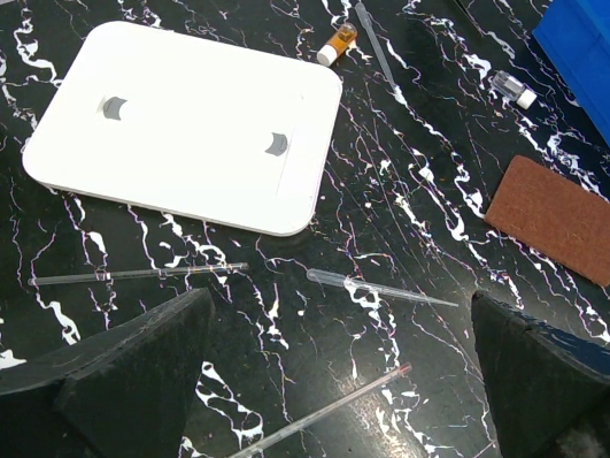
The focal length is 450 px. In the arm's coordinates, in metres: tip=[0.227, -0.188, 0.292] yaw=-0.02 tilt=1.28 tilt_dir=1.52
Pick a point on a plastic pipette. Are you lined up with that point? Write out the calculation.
Plastic pipette: pixel (395, 374)
Spot straight below the gripper: (305, 387)
Offset right in the picture ≈ 0.083 m
Offset up in the picture ≈ 0.013 m
Picture right, in the arm's axes = (cos(yaw), sin(yaw)) = (cos(-0.02), sin(-0.02)) = (1.000, -0.020)
Picture up, in the arm's axes = (-sin(yaw), cos(yaw)) = (0.020, 1.000)
Move = offset right × picture right + offset up × picture up = 0.083 × (1.000, -0.020) + 0.013 × (0.020, 1.000) = (0.083, 0.011) m
Target = tip + move = (0.227, -0.188) + (0.083, 0.011) = (0.310, -0.177) m
Length of the move = √(0.083² + 0.011²) = 0.084 m
Lined up (within 0.02 m)? 0.084 ≥ 0.02, so no
